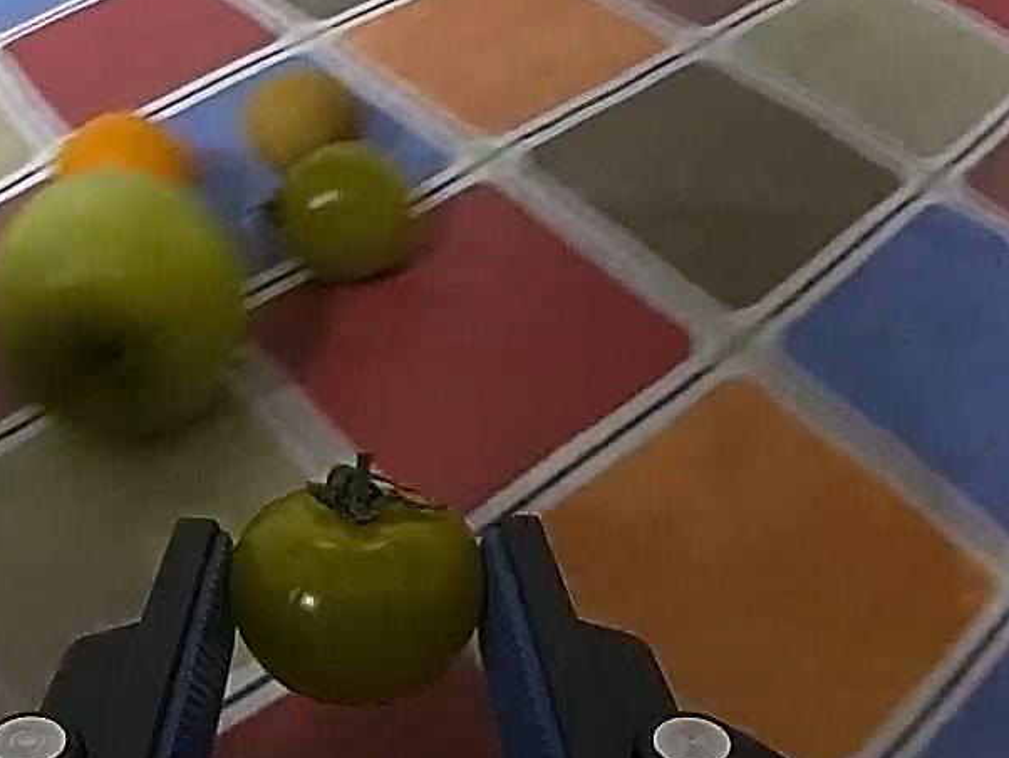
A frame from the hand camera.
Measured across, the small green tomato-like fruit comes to 0.029 m.
